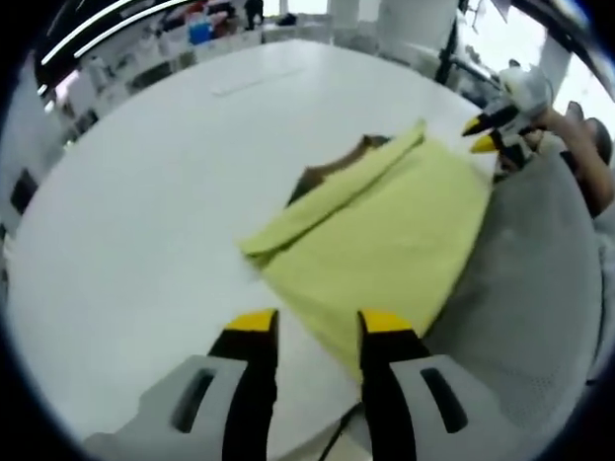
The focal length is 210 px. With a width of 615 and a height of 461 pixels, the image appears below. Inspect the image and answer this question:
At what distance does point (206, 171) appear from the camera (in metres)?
0.264

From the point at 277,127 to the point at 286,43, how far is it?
3.090 feet

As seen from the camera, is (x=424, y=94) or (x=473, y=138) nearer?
(x=473, y=138)

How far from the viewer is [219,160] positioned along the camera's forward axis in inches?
10.85

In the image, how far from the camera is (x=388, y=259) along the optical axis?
0.199 metres

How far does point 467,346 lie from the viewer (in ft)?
0.497

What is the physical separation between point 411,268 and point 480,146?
0.240 meters

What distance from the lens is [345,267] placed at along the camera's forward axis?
0.195m

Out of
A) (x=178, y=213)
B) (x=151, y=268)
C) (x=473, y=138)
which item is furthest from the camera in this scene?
(x=473, y=138)

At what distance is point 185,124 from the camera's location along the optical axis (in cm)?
33.9

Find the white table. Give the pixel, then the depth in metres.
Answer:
(151, 208), 0.233 metres

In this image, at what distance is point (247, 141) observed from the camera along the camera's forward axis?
0.975 ft

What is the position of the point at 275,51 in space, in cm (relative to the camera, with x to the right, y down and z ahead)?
(-14.9, -77.5, 66.2)

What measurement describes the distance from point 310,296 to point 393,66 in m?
0.895

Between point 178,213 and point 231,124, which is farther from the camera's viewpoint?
point 231,124

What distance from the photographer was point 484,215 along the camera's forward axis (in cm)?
22.0

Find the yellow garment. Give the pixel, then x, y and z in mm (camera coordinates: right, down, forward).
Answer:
[383,233], at (81, 3, 214)

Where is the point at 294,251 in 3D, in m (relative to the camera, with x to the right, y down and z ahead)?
(-0.012, 0.020, 0.203)

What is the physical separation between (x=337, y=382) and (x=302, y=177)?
22.1 cm
